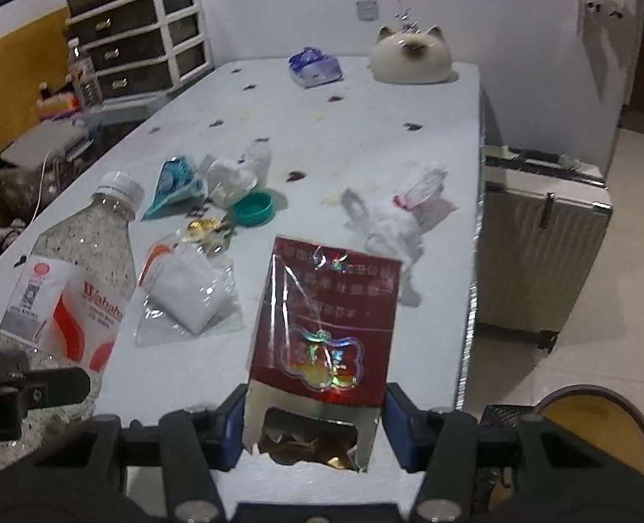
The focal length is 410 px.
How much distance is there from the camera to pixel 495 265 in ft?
3.34

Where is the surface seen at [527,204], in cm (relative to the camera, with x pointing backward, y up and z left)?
(-86.3, 13.6, -46.9)

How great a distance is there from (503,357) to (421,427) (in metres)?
1.19

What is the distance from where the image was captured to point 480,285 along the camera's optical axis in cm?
108.3

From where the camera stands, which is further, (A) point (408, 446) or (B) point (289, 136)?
(B) point (289, 136)

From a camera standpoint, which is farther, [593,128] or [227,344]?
[593,128]

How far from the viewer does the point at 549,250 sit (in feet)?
3.02

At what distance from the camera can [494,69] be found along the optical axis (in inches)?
34.98

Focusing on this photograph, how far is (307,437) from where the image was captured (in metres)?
0.12

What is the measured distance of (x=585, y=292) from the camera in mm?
1274

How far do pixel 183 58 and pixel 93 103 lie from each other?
11.69 inches

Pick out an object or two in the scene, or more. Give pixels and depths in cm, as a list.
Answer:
- dark red cigarette pack (325, 328): 13.4 cm
- cat-shaped ornament (409, 55): 75.7 cm
- cream suitcase (539, 250): 93.2 cm
- teal lid (254, 208): 51.5 cm
- teal packet (176, 183): 52.5 cm
- crumpled white plastic bag (395, 219): 40.8 cm

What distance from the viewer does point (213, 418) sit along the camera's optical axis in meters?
0.10

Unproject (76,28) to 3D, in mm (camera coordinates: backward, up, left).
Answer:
(-869, 664, 675)

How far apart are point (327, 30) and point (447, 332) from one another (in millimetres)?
912

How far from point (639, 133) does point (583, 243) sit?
2254 millimetres

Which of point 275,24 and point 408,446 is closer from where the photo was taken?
point 408,446

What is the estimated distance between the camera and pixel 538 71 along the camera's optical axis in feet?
2.77
